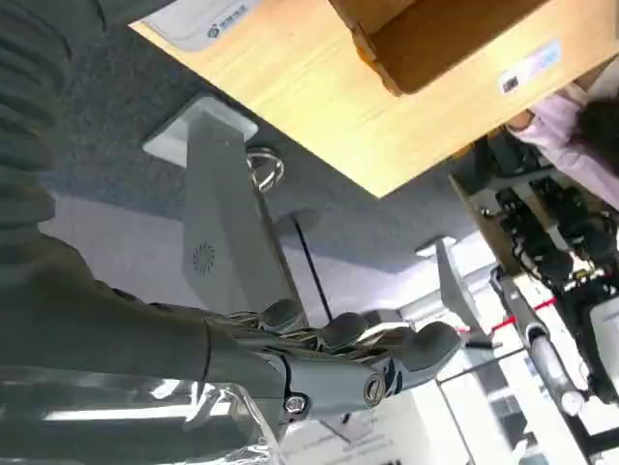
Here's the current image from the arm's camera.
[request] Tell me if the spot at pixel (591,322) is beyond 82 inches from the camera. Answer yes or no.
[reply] no
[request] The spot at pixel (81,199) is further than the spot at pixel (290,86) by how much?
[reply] about 47.0 inches
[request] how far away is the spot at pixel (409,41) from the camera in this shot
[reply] about 11.3 inches
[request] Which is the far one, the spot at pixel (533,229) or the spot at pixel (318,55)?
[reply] the spot at pixel (533,229)
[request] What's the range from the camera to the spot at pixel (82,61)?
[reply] about 45.1 inches
